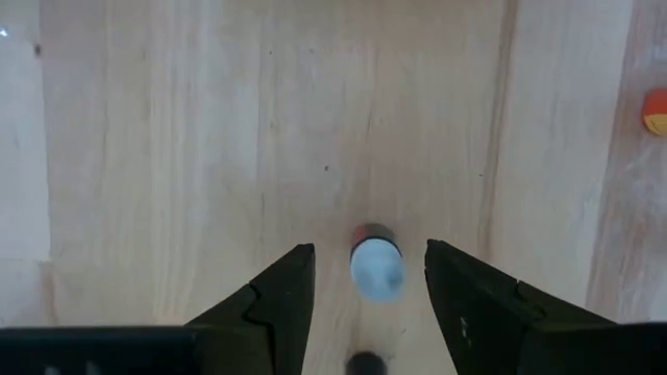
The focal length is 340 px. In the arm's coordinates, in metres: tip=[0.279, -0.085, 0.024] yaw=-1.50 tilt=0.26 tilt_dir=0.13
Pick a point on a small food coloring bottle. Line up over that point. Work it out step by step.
Small food coloring bottle: at (376, 268)
Going straight down, the gripper lands at: (367, 248)
Error right in the picture ≈ 0.003 m
Error up in the picture ≈ -0.006 m
Picture right, in the arm's axes = (cos(yaw), sin(yaw)) = (cos(-1.50), sin(-1.50)) = (0.071, -0.997)
Picture up, in the arm's axes = (-sin(yaw), cos(yaw)) = (0.997, 0.071)
Move = error right * picture right + error up * picture up = 0.003 * (0.071, -0.997) + (-0.006) * (0.997, 0.071) = (-0.006, -0.003) m
Goal = tip + move = (0.279, -0.085) + (-0.006, -0.003) = (0.273, -0.088) m
Distance to move = sqrt((-0.006)^2 + (-0.003)^2) = 0.007 m
Lined up to begin with (within 0.02 m)? 0.007 < 0.02, so yes
